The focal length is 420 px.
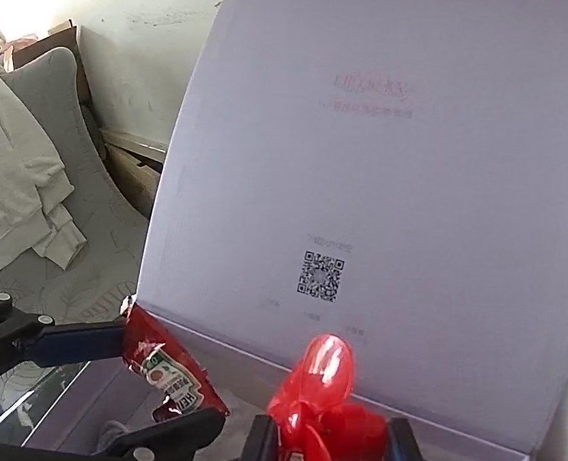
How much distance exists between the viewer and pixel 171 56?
2.119ft

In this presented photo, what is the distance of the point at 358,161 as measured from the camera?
177 millimetres

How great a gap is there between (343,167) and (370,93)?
0.119 feet

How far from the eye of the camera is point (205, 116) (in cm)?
22.4

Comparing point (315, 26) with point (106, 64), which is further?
point (106, 64)

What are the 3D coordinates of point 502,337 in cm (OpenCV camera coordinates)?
(8.3, 3.8, 14.0)

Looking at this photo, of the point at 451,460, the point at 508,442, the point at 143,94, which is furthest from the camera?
the point at 143,94

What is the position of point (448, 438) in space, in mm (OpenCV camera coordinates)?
(68, 85, 149)

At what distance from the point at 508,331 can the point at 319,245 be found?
0.09 m

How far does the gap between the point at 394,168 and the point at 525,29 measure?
9.0 centimetres

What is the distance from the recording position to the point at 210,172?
0.22 meters

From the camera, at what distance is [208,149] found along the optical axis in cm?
21.9

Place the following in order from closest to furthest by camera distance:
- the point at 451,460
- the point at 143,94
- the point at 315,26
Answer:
the point at 451,460 < the point at 315,26 < the point at 143,94

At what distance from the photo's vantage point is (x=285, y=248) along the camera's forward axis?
189mm

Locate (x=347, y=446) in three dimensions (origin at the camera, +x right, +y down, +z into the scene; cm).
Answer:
(1.6, 5.4, 9.6)

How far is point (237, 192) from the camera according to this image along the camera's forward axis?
20.6 cm

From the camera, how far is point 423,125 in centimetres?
16.5

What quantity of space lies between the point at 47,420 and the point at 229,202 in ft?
0.49

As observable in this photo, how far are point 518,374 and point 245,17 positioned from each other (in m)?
0.23

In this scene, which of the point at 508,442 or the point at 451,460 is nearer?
the point at 508,442

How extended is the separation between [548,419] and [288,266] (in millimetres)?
129

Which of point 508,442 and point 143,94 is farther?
point 143,94

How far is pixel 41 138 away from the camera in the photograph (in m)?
0.74
